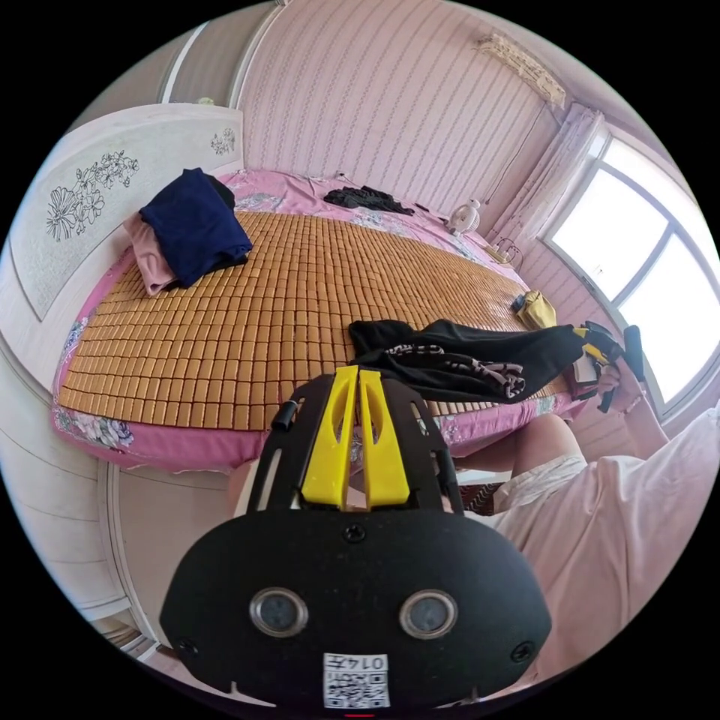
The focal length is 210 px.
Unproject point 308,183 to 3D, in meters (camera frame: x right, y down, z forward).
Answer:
(-0.380, -1.298, 1.126)

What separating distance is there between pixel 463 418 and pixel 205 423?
0.504 m

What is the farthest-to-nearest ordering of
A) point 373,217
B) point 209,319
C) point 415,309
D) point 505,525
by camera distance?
point 373,217 → point 415,309 → point 209,319 → point 505,525

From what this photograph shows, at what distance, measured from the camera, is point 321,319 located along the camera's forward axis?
44.9 cm

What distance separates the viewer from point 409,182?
1496mm

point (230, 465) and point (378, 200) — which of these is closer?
point (230, 465)

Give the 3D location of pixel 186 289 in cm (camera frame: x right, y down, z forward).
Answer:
(-42.6, -18.6, 38.3)

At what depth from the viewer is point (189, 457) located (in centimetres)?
26.2

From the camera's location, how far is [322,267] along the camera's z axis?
56.4 cm

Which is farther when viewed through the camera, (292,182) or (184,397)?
(292,182)

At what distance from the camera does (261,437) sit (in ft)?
0.983

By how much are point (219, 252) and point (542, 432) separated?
3.271ft

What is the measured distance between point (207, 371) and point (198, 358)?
38 mm

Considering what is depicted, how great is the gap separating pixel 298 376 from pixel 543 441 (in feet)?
2.104

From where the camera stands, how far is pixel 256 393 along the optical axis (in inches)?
12.78

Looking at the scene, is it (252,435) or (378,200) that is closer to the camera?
(252,435)

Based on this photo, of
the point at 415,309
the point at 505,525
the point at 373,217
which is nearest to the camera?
the point at 505,525

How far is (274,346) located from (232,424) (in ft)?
0.539

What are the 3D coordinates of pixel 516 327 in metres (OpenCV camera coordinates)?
(0.695, -0.177, 0.791)

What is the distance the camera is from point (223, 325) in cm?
37.1

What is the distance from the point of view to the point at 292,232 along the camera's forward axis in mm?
644

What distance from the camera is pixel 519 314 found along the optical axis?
0.834 m

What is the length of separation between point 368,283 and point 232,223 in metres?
0.432
